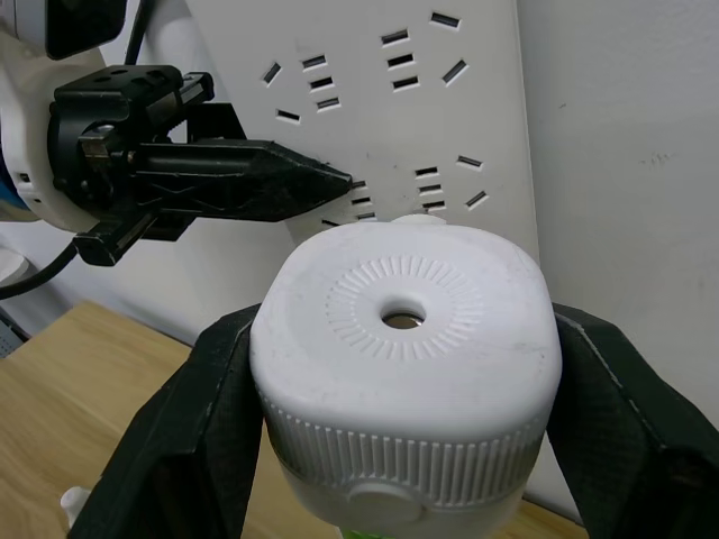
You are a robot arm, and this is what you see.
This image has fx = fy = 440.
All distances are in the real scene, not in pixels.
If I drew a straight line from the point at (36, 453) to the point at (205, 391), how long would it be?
0.477 m
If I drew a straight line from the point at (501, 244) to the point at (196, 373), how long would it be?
0.066 m
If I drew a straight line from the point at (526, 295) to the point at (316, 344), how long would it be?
0.040 m
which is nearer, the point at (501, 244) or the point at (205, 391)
the point at (205, 391)
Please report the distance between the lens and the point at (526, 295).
0.081 m
